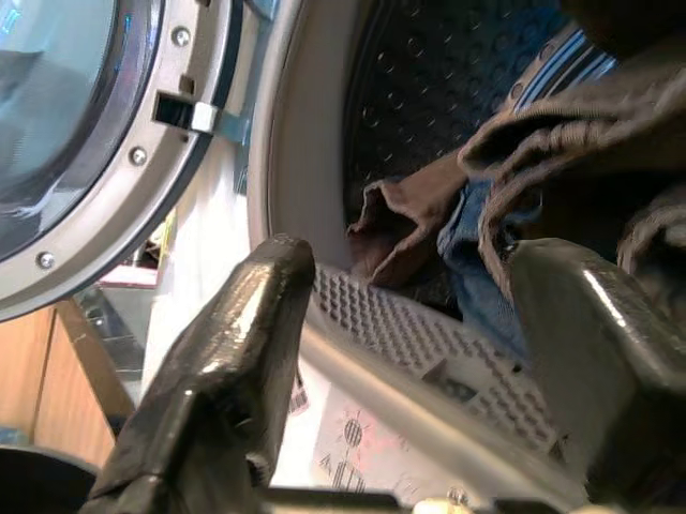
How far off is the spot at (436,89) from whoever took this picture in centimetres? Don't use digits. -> Fifty centimetres.
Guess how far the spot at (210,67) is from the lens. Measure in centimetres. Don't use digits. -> Twenty-seven centimetres.
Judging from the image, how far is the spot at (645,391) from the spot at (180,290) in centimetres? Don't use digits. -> Thirty centimetres.
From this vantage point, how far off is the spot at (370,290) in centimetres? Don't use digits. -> Twenty-seven centimetres.
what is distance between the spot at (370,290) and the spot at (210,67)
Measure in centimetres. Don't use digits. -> Seventeen centimetres.
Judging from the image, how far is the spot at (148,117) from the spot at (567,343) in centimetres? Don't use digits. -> Twenty-six centimetres.
